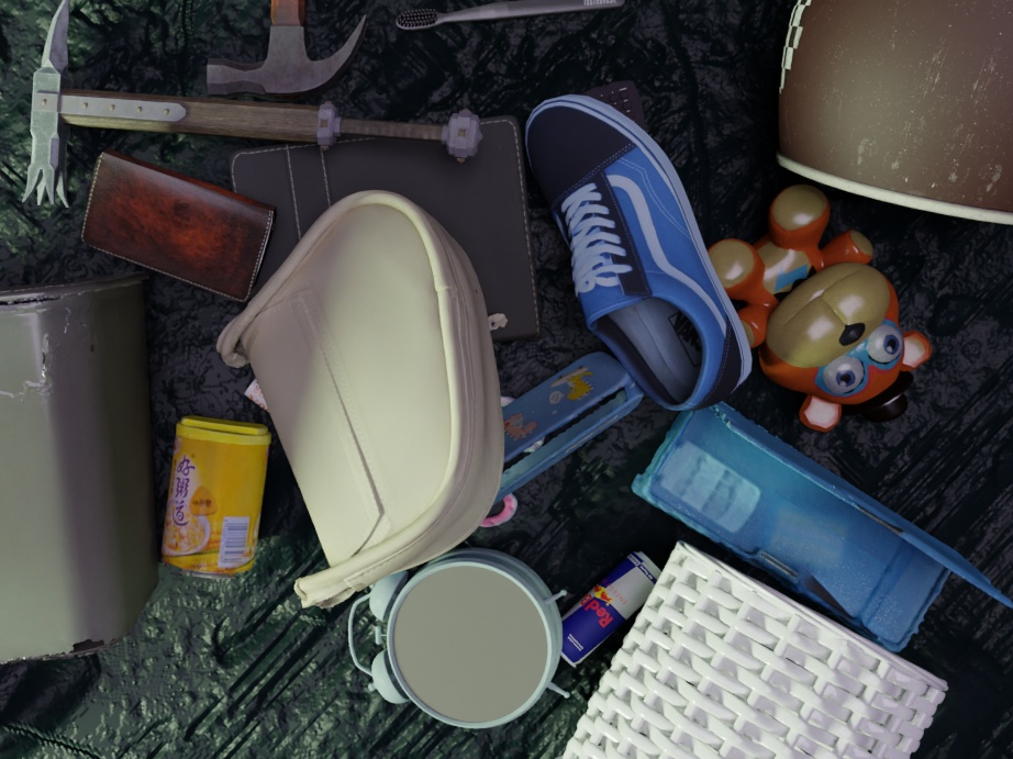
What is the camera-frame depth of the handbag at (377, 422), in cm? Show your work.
Opposite edges: (325, 210), (438, 557)
Real span across the line of sight ≈ 24.2 cm
Apparent span = √((438 - 325)² + (557 - 210)²) = 365 px
Focal length ≈ 1010 px
Depth = focal length × real span / apparent span = 1010 × 24.2 / 365 = 67.0 cm
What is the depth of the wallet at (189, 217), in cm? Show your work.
Opposite edges: (89, 193), (263, 257)
Real span across the line of sight ≈ 12.6 cm
Apparent span = √((263 - 89)² + (257 - 193)²) = 185 px
Depth = focal length × real span / apparent span = 1010 × 12.6 / 185 = 68.8 cm
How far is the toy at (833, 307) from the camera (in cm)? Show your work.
Opposite edges: (773, 198), (901, 414)
Real span across the line of sight ≈ 17.6 cm
Apparent span = √((901 - 773)² + (414 - 198)²) = 251 px
Depth = focal length × real span / apparent span = 1010 × 17.6 / 251 = 70.8 cm
